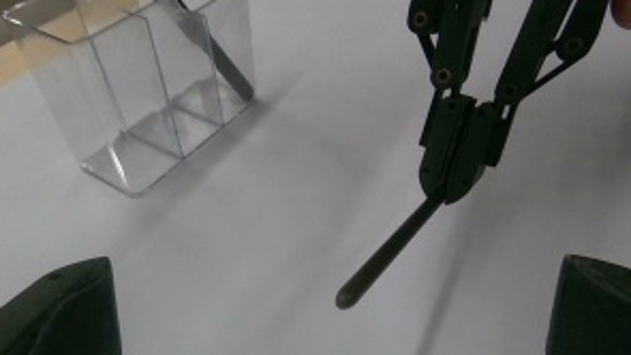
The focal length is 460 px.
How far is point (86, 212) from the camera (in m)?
0.28
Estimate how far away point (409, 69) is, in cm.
36.6
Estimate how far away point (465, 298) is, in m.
0.23
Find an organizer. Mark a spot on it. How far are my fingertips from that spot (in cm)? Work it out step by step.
Where the fingertips would meet: pixel (327, 270), depth ≈ 11.2 cm
Organizer: pixel (142, 58), depth ≈ 23.9 cm
Ahead = object depth - fingertip depth = 23.9 - 11.2 = 12.7 cm
Right of the fingertips ≈ -8.4 cm
Down from the fingertips ≈ -10.2 cm
Distance = √(ahead² + right² + down²) = √(12.7² + (-8.4)² + (-10.2)²) = 18.3 cm
